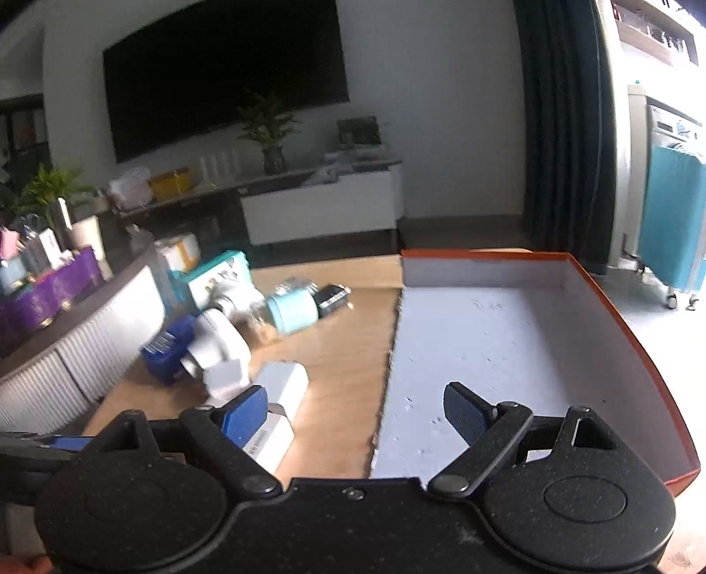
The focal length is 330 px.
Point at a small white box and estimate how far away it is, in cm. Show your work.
Pixel: (285, 381)
Endpoints: (256, 377), (303, 396)
Apparent size = sqrt((303 - 256)^2 + (396 - 377)^2) = 51 px
Real size ≈ 4.4 cm
Depth = focal length * real size / apparent size = 330 * 4.4 / 51 = 28.5 cm
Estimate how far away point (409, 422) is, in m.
0.244
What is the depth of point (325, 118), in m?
1.403
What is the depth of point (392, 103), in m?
1.351
